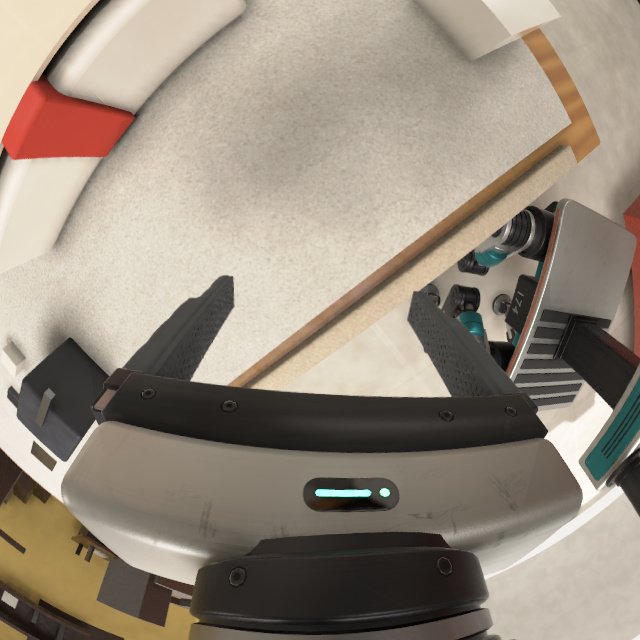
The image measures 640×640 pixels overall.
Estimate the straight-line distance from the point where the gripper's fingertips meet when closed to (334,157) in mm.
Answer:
158

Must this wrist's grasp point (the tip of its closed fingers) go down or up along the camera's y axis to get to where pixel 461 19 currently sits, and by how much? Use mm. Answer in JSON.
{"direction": "up", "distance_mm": 280}

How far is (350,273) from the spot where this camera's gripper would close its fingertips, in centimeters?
12.0

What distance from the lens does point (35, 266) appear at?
0.968 feet

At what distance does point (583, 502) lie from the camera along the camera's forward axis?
2617 mm

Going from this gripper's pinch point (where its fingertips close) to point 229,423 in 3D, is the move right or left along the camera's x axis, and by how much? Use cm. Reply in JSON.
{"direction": "left", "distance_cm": 2.4}

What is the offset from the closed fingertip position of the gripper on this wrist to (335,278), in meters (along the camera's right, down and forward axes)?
(0.015, -0.030, 0.113)

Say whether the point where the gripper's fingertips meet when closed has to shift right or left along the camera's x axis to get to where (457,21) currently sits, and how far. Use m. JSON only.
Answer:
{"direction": "right", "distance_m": 0.136}

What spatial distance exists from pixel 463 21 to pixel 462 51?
46 mm

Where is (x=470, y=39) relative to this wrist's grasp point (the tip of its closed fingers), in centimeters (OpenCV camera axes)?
(15.1, -27.0, -3.6)

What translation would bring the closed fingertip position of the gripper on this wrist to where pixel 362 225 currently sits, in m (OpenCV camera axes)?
(0.042, -0.083, 0.088)

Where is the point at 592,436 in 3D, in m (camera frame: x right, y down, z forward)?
(2.512, 1.074, 1.721)

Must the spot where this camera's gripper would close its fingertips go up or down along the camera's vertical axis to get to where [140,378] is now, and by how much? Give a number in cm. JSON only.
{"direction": "down", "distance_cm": 3.3}

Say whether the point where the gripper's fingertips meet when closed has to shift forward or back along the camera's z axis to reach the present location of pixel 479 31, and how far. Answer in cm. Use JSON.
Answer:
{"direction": "back", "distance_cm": 5.5}

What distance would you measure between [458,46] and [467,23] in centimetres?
4.3

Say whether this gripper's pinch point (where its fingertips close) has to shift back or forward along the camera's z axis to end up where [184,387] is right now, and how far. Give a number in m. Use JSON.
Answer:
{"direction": "back", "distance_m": 0.133}

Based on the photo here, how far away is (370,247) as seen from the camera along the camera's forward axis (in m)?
0.31

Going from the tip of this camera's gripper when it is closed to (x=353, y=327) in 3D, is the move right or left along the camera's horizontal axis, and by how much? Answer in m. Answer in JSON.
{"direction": "right", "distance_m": 0.036}

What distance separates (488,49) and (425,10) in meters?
0.09

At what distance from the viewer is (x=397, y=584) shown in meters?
0.03
